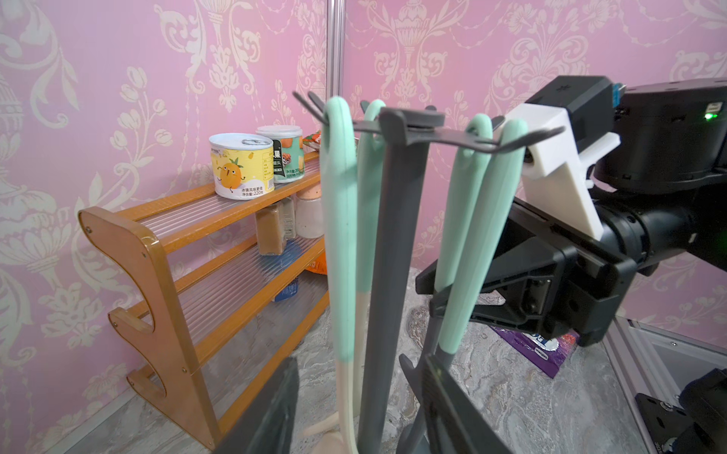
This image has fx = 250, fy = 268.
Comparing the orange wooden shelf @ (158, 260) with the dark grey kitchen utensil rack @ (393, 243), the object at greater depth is the orange wooden shelf.
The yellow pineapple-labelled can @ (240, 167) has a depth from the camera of 31 cm.
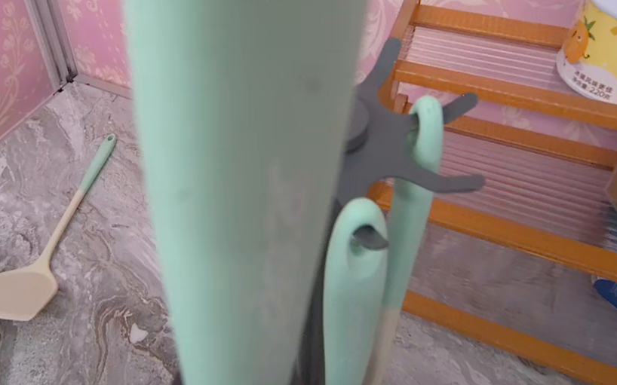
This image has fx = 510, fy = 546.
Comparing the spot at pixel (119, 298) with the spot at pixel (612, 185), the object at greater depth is the spot at pixel (119, 298).
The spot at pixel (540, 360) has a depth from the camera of 56 cm.
